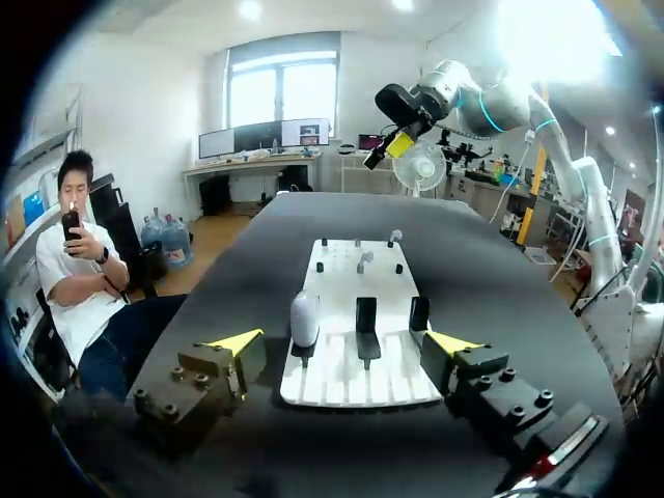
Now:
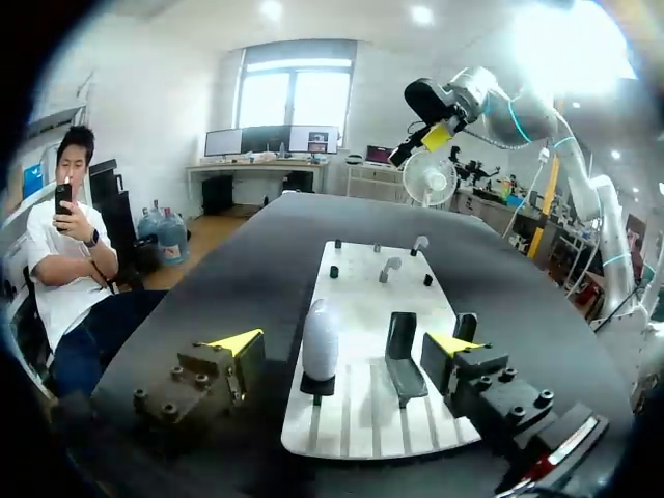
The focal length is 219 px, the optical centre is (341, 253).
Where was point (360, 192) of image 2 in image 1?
[355, 181]
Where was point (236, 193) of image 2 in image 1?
[233, 191]
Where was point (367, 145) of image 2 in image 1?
[359, 134]
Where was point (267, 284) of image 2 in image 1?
[267, 281]
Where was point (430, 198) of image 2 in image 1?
[420, 184]
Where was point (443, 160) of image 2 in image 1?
[431, 146]
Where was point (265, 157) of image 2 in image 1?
[258, 154]
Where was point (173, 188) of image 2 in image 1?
[172, 193]
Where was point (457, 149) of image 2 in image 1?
[447, 133]
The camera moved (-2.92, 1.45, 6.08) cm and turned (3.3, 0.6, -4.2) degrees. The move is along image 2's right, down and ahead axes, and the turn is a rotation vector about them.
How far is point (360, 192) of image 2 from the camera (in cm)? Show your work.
Same point in image 1: (355, 181)
Lens distortion: small
With the camera's turn undone = (355, 181) rotated by (-3.3, -0.6, 4.2) degrees = (357, 196)
Parallax in y = 196 − 192 = 4 px, too small to triangulate
Estimated depth ≈ 245.4 cm
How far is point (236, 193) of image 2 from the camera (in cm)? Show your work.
Same point in image 1: (233, 191)
Lens distortion: too large to triangulate
Estimated depth ≈ 284.1 cm
